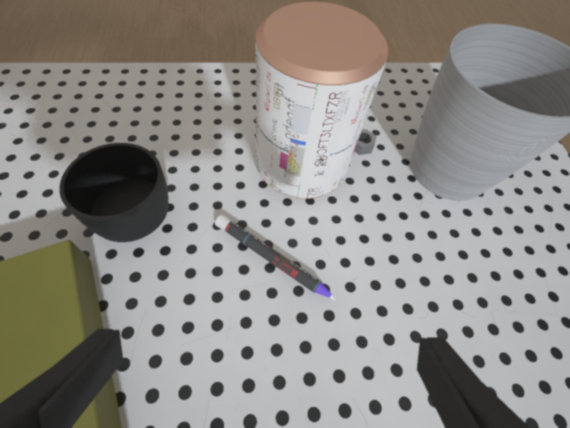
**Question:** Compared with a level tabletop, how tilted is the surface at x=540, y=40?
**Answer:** 86 deg.

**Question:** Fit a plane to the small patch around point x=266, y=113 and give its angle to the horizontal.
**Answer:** 90 deg.

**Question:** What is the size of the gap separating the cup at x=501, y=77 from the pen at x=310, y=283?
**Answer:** 0.12 m.

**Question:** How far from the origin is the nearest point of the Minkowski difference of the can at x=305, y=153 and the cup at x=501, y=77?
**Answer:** 0.04 m.

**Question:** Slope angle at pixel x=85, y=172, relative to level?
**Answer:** 88 deg.

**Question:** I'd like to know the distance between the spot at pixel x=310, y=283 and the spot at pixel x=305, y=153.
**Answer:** 0.08 m.

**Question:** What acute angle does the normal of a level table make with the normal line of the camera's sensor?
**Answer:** 32 deg.

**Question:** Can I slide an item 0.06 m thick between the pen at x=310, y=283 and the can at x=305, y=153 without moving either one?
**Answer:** No.

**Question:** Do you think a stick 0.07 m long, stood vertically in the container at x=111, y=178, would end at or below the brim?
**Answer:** No.

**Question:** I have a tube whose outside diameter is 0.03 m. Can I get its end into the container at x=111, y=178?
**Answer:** Yes.

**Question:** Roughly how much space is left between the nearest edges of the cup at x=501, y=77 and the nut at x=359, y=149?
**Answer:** 0.03 m.

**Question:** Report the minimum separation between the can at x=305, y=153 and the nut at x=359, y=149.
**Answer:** 0.01 m.

